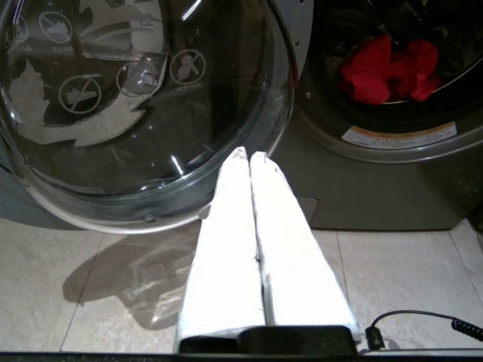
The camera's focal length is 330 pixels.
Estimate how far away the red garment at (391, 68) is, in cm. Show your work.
Physical size ≈ 20.9 cm
Edges: (341, 72), (435, 65)
Size in pixels = √((435 - 341)² + (72 - 65)²) = 94 px
Depth = focal length × physical size / size in pixels = 330 × 20.9 / 94 = 73.4 cm
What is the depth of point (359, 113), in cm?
73.4
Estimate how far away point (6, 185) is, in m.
0.437
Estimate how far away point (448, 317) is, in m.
0.802
